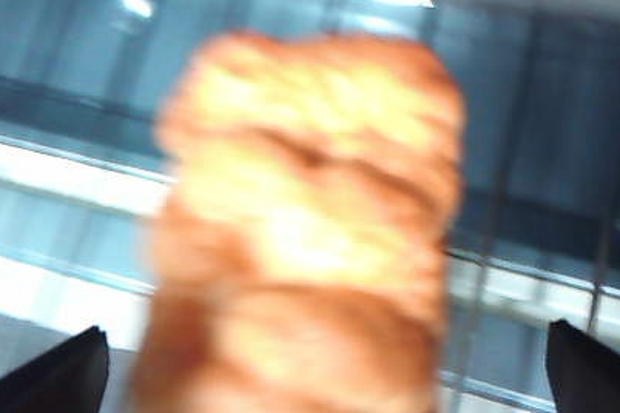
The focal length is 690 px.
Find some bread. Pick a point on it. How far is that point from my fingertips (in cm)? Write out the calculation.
Where the fingertips would meet: at (332, 346), depth ≈ 12.3 cm
Bread: at (286, 367), depth ≈ 10.8 cm
Forward = object depth − fingertip depth = 10.8 − 12.3 = -1.5 cm
Right of the fingertips ≈ -0.7 cm
Down from the fingertips ≈ -0.1 cm
Distance = √(forward² + right² + down²) = √((-1.5)² + (-0.7)² + (-0.1)²) = 1.7 cm
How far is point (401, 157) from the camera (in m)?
0.120
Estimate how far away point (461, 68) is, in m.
0.223
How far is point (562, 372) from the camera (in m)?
0.114
